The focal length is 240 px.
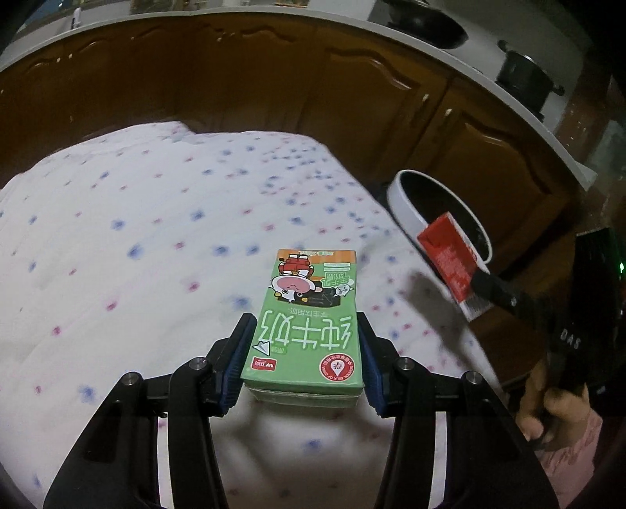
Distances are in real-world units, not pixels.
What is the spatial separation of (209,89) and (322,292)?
1.27 metres

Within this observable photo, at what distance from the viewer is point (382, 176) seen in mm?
693

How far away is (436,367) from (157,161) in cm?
38.0

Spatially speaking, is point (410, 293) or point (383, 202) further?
point (383, 202)

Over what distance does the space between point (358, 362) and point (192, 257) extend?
6.17 inches

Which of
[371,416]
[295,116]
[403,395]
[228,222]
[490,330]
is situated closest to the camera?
[403,395]

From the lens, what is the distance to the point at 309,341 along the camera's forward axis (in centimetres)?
9.5

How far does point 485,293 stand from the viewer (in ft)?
0.46

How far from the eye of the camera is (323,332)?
0.321 ft

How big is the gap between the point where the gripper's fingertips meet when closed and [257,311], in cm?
5.6

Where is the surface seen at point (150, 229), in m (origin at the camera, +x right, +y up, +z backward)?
(-0.139, 0.027, -0.189)

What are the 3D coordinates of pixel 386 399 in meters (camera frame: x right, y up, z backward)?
(0.026, -0.044, -0.064)

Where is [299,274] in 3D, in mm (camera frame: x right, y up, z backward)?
(-2, -8, -128)

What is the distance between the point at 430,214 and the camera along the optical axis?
1.385ft

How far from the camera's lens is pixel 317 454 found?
0.390 feet

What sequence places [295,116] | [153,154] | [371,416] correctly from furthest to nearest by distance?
[295,116], [153,154], [371,416]

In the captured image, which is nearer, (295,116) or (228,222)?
(228,222)

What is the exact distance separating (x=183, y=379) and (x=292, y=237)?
0.17 metres

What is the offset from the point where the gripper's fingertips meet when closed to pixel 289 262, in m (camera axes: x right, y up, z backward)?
(-0.007, 0.033, -0.006)

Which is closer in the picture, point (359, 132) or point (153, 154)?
point (153, 154)

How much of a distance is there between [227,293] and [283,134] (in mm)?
299

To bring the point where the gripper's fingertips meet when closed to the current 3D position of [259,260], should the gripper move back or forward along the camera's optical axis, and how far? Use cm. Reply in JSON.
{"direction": "forward", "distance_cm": 7.2}

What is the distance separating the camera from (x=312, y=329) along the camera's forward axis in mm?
100

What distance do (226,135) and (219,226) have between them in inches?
7.66

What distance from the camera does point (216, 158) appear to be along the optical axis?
274 millimetres

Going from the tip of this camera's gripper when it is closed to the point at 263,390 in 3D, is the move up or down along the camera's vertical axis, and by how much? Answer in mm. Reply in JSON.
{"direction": "down", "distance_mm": 19}

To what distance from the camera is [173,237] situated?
0.19 metres
